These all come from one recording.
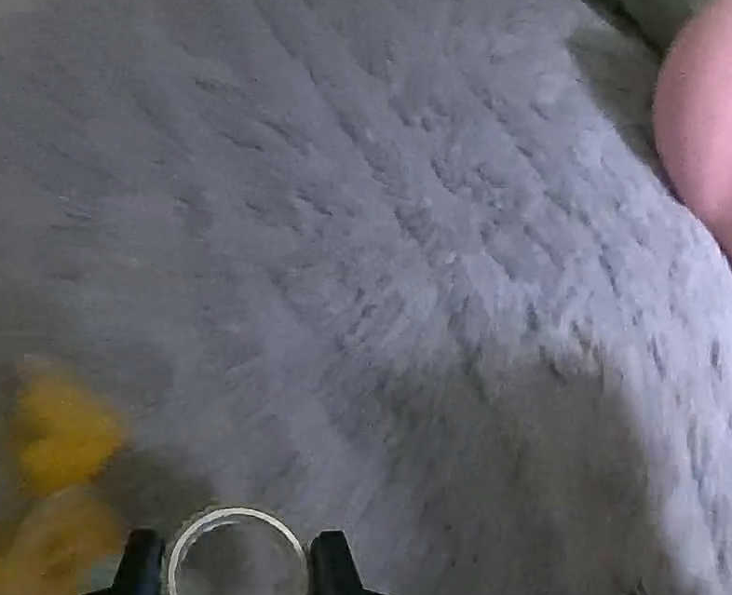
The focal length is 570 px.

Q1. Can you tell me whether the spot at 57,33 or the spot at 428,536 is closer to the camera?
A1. the spot at 428,536

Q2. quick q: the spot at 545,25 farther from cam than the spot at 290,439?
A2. yes

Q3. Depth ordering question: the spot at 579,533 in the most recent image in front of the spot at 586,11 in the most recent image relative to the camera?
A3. yes

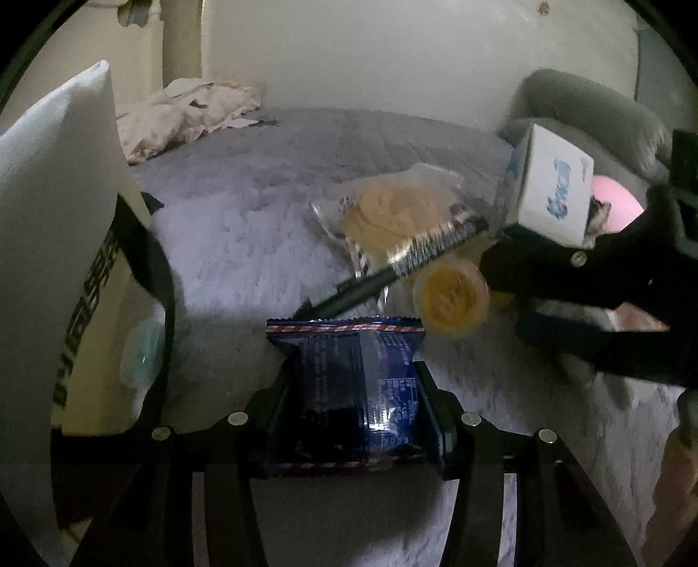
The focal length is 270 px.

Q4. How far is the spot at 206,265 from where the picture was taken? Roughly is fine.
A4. 7 inches

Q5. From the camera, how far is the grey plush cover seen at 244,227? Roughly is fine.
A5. 9 inches

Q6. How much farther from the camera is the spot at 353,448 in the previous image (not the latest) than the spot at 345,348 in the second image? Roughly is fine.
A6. 3 inches

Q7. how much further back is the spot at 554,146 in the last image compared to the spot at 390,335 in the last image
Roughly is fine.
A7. 1 inch

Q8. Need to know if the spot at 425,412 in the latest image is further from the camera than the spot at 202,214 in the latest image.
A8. no

